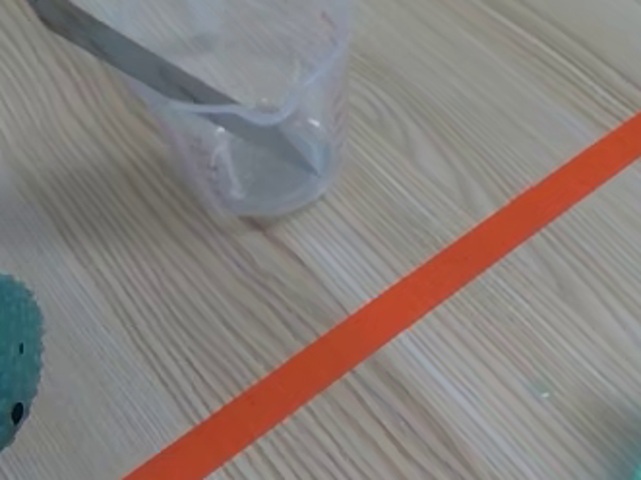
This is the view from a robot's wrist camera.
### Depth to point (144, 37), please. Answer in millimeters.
325 millimeters.

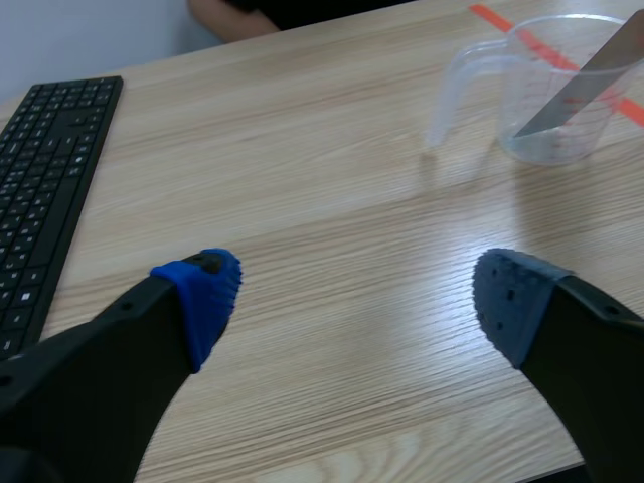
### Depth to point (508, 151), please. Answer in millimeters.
327 millimeters.

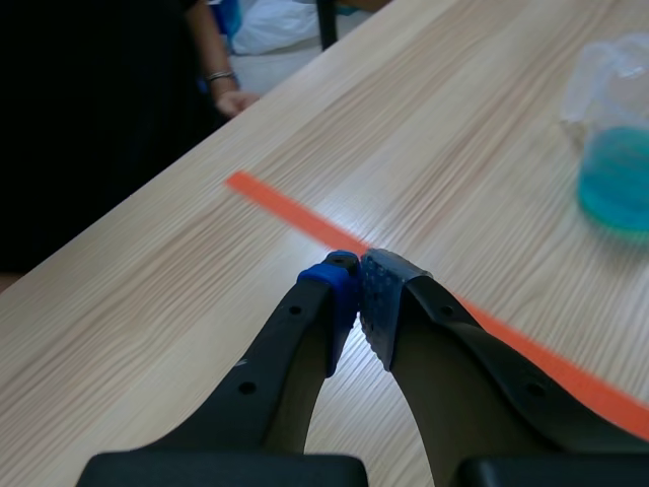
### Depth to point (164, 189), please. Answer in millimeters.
360 millimeters.

